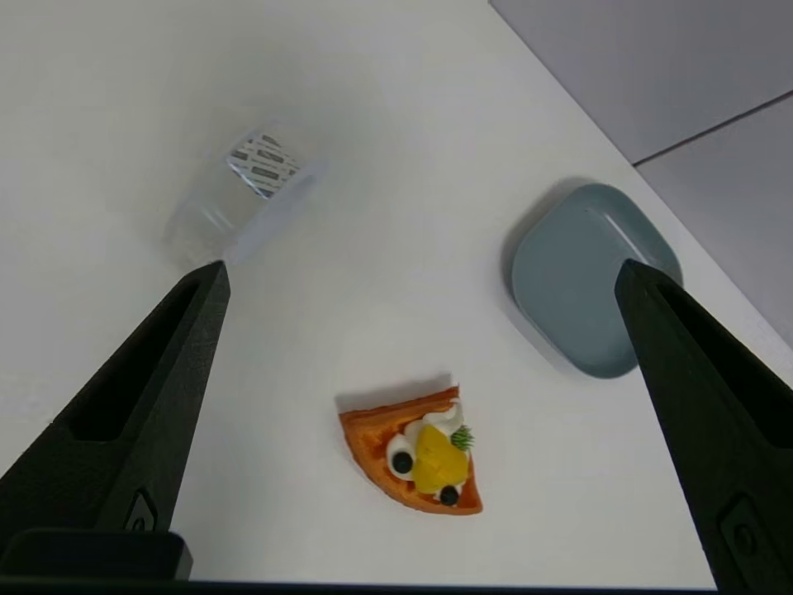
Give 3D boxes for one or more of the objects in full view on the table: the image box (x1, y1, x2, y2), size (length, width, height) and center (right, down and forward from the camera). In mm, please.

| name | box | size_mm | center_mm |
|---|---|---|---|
| clear plastic box | [164, 118, 325, 266] | [125, 48, 100] | [-80, -66, 321] |

